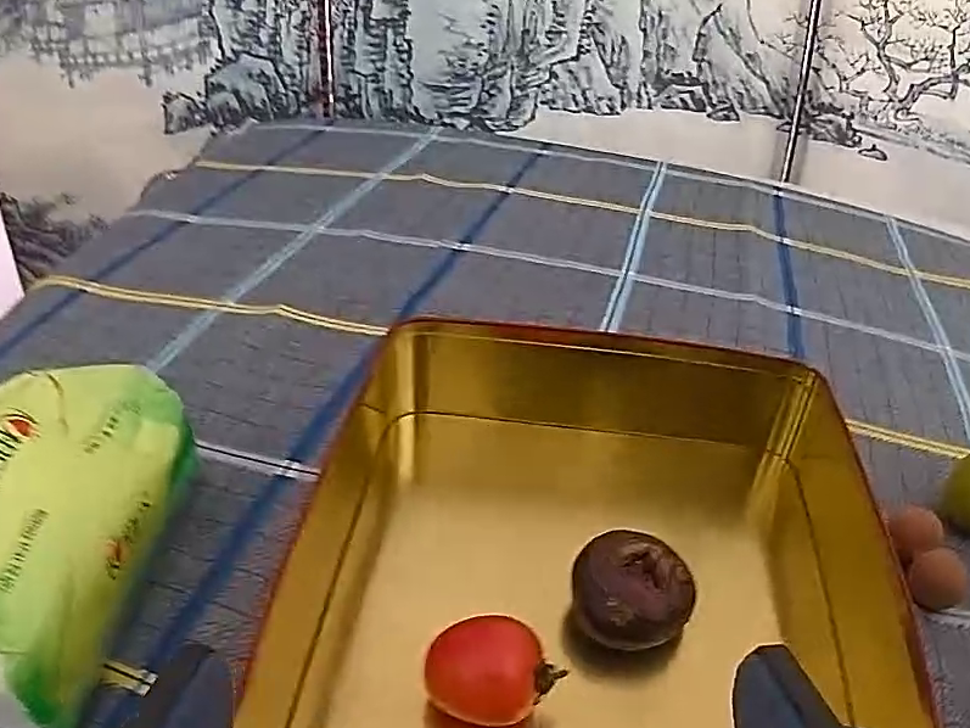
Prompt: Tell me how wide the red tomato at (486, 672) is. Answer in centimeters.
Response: 3.3 cm

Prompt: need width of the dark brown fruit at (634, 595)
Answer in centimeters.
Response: 4.0 cm

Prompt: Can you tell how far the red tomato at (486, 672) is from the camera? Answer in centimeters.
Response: 19.8 cm

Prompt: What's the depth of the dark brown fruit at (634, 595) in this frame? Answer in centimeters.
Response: 22.4 cm

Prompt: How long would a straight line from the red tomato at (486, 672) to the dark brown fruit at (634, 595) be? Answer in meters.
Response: 0.055 m

